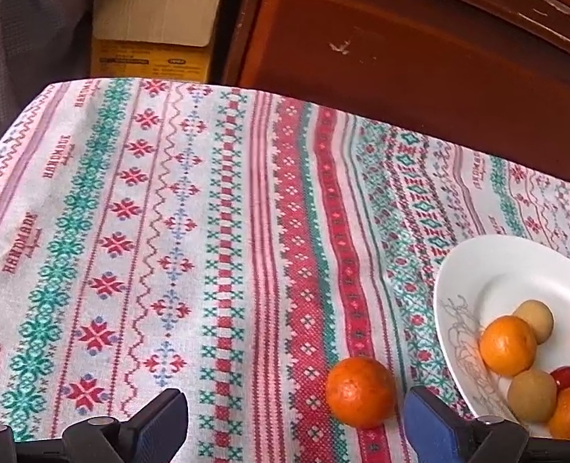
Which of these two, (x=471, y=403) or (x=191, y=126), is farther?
(x=191, y=126)

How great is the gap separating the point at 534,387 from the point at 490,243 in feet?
0.407

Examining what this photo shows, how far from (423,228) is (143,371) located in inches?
8.02

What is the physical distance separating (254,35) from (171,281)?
0.205 m

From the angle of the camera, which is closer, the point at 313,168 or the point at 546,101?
the point at 313,168

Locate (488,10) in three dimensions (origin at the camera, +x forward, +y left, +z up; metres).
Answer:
(0.309, -0.144, 0.163)

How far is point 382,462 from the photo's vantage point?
0.636ft

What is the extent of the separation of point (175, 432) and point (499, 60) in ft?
1.169

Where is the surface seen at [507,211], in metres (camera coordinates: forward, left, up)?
(0.377, -0.184, 0.019)

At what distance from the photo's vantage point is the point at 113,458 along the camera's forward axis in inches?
3.15

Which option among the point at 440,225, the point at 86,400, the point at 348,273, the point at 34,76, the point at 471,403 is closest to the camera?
the point at 86,400

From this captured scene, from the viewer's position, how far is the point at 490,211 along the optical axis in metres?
0.368

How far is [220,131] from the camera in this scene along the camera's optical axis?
0.329 meters

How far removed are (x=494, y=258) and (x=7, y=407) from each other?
29.4 centimetres

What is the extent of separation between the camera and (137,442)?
0.098m

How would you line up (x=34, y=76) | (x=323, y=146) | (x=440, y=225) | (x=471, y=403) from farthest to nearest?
1. (x=34, y=76)
2. (x=323, y=146)
3. (x=440, y=225)
4. (x=471, y=403)

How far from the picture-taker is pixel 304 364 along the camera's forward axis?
0.220 meters

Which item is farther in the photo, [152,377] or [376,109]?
[376,109]

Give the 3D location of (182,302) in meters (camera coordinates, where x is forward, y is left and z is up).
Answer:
(0.227, 0.049, -0.033)

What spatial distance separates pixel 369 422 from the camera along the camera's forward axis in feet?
0.636

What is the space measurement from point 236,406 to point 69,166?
173 millimetres

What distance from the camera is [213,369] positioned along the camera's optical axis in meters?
0.201

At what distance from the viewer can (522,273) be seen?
1.024 ft
